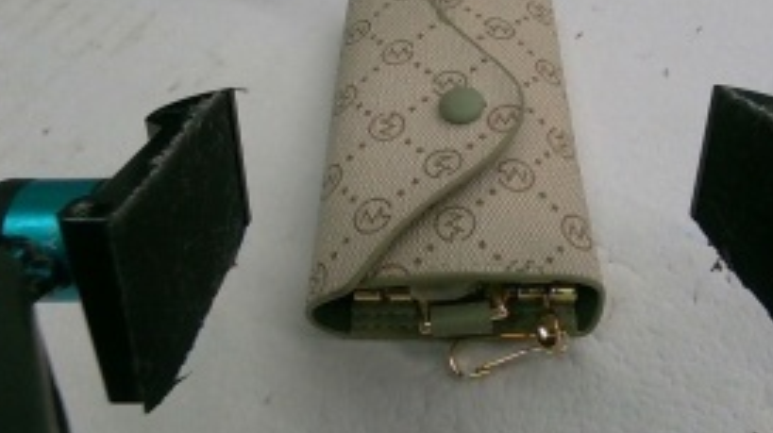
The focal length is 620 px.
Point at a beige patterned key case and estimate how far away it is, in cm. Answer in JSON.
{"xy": [454, 253], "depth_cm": 12.4}
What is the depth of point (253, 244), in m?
0.15
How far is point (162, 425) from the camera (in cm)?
12.8
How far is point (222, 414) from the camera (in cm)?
12.9
